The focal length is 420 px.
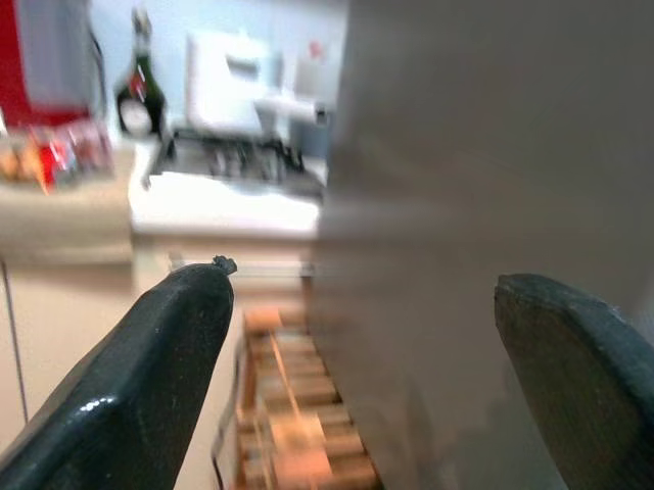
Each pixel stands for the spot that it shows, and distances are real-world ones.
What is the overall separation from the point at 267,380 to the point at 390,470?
0.629 ft

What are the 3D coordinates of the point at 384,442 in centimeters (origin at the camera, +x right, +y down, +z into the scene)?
(5.0, 17.8, 37.4)

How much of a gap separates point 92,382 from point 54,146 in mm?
526

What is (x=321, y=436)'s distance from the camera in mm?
419

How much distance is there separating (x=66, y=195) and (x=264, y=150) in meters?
0.39

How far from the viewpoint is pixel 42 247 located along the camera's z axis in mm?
480

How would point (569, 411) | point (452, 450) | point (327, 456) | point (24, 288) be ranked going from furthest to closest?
point (24, 288) > point (327, 456) > point (452, 450) > point (569, 411)

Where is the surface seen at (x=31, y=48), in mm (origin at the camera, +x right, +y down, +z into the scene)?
(-492, -327, 683)

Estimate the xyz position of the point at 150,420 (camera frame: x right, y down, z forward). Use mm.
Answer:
(-27, 26, 62)

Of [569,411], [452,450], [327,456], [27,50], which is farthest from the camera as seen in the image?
[27,50]

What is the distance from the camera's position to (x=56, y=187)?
0.48 m

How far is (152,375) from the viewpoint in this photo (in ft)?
0.20

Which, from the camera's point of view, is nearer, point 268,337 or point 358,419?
point 358,419

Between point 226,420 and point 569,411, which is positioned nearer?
point 569,411

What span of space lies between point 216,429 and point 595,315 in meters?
0.72

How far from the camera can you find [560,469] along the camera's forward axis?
7.6cm

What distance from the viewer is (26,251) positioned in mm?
479

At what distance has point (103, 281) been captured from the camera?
1.756ft

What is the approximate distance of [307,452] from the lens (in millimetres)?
398

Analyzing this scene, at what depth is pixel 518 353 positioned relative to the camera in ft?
0.29

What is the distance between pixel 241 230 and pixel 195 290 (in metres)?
0.48

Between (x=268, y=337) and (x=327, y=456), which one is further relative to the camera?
(x=268, y=337)

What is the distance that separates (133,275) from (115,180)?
12.9cm
